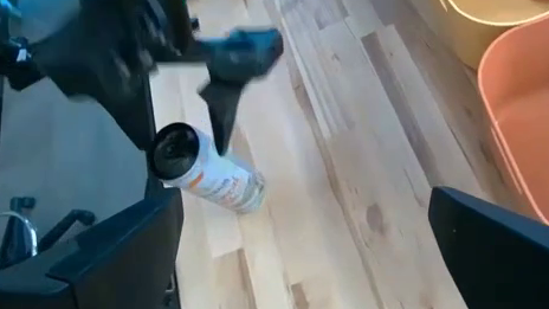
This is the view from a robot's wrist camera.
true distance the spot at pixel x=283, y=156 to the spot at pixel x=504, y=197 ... 0.24m
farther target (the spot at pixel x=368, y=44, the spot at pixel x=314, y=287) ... the spot at pixel x=368, y=44
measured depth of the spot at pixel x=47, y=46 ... 0.21m
